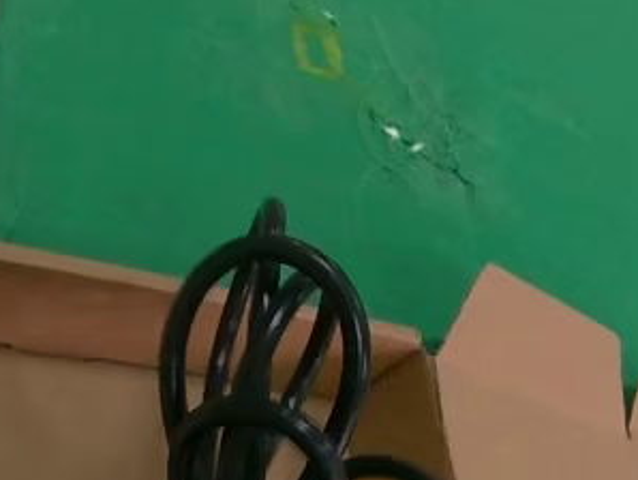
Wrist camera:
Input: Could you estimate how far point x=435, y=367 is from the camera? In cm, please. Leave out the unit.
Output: 33.3
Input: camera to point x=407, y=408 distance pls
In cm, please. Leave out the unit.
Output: 33.5
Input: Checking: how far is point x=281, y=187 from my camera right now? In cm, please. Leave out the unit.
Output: 41.3
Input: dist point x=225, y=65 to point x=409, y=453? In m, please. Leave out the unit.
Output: 0.220
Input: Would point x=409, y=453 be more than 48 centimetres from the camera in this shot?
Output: No.
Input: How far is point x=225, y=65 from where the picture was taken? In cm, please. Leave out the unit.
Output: 43.7
